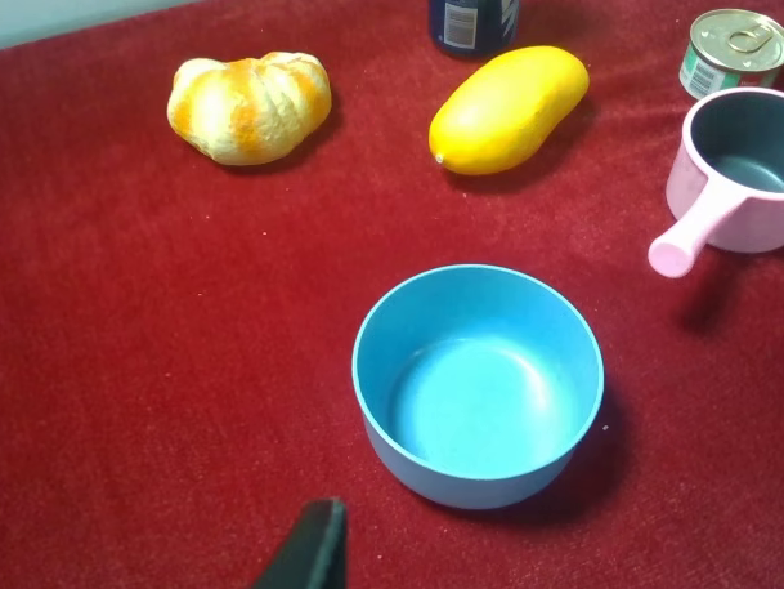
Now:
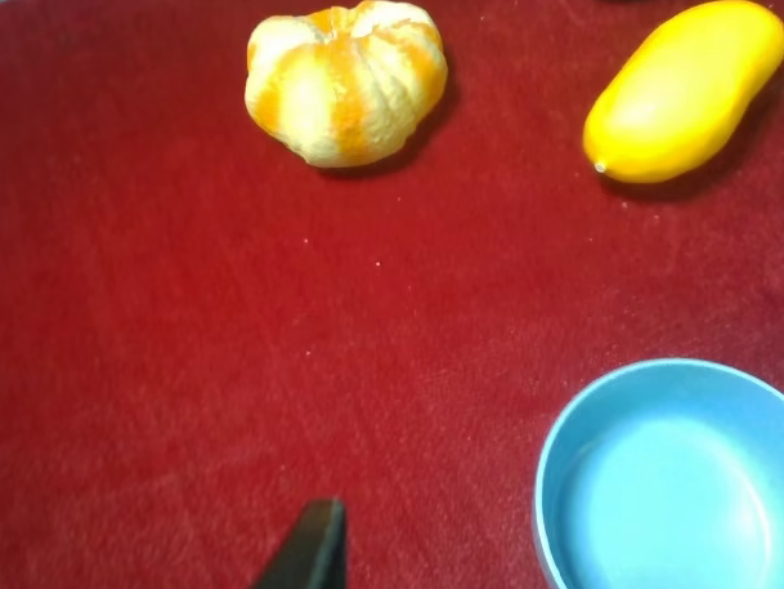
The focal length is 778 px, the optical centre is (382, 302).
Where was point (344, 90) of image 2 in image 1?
[241, 97]
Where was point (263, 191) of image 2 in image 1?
[177, 182]
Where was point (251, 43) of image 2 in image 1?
[177, 73]
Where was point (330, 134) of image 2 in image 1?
[229, 130]
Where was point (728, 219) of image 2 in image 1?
[543, 205]
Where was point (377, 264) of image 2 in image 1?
[264, 233]
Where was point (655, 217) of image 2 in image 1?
[488, 203]
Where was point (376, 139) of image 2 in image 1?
[267, 137]
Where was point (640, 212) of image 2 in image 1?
[476, 200]
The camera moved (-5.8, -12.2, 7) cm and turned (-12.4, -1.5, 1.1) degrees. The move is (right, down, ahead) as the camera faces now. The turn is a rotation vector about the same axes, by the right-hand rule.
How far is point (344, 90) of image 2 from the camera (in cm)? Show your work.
Same point in image 1: (241, 97)
Lens distortion: small
With the camera's turn undone = (241, 97) rotated by (12.4, 1.5, -1.1) degrees = (245, -93)
Parallax in y = -93 - 90 = -183 px
Pixels from centre = -93 - 302 = -395 px
Depth = (focal length × move down - pixels from centre × move ahead) / parallax = (778 × (-12.2) - (-395) × 7) / (-183) = (-9491.6 - (-2765)) / (-183) = -6726.6 / (-183) = 36.8 cm
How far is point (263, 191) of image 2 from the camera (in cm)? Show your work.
Same point in image 1: (177, 182)
Lens distortion: small
With the camera's turn undone = (177, 182) rotated by (12.4, 1.5, -1.1) degrees = (183, 6)
Parallax in y = 6 - 191 = -185 px
Pixels from centre = 6 - 302 = -296 px
Depth = (focal length × move down - pixels from centre × move ahead) / parallax = (778 × (-12.2) - (-296) × 7) / (-185) = (-9491.6 - (-2072)) / (-185) = -7419.6 / (-185) = 40.1 cm
